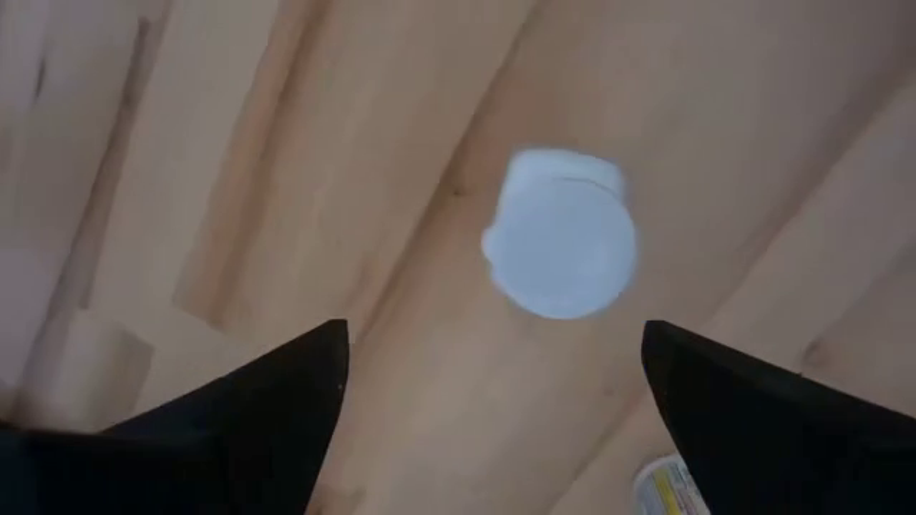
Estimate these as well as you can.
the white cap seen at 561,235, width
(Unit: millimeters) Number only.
39
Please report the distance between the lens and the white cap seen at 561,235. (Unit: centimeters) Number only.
12.3
